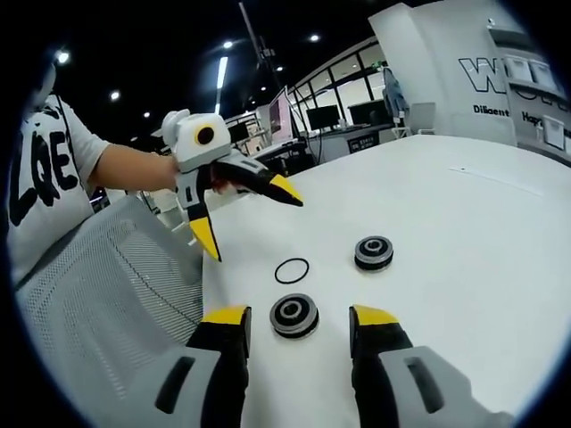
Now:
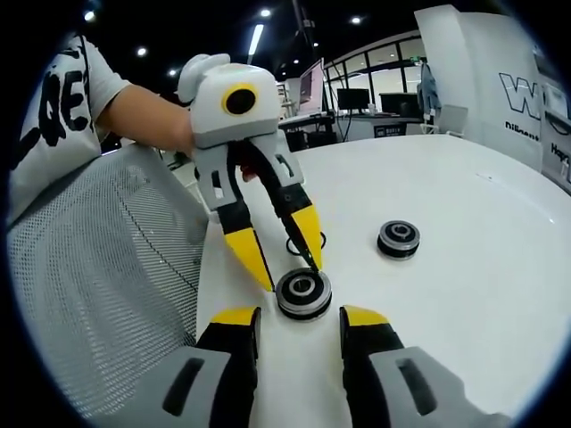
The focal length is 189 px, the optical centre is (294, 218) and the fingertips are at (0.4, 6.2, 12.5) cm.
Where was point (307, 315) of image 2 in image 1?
[298, 333]
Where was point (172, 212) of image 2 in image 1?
[166, 256]
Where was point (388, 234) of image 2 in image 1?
[362, 251]
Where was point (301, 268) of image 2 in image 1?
[289, 295]
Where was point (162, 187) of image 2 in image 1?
[153, 235]
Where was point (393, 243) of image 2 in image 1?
[368, 259]
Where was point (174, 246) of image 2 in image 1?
[173, 287]
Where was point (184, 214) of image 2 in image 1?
[177, 257]
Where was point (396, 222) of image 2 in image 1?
[369, 238]
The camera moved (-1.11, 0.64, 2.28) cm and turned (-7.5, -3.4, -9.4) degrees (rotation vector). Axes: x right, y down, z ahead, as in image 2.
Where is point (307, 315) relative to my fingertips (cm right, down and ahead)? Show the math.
Same point in image 1: (298, 333)
Lens distortion: too large to triangulate
Depth by eye ≈ 11.9 cm
Right of the camera ≈ 0.9 cm
Down from the camera ≈ 6.8 cm
From the fingertips = (right, down, depth) - fingertips = (0.9, 6.8, 11.9) - (0.4, 6.2, 12.5) = (0.5, 0.6, -0.6) cm
Between the fingers? yes
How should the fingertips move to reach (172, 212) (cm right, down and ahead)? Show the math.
Same point in image 1: (166, 256)
Lens distortion: too large to triangulate
Depth by eye ≈ 24.6 cm
Right of the camera ≈ -18.6 cm
Down from the camera ≈ -0.9 cm
From the fingertips = (right, down, depth) - fingertips = (-18.6, -0.9, 24.6) - (0.4, 6.2, 12.5) = (-19.0, -7.1, 12.1) cm
Between the fingers? no
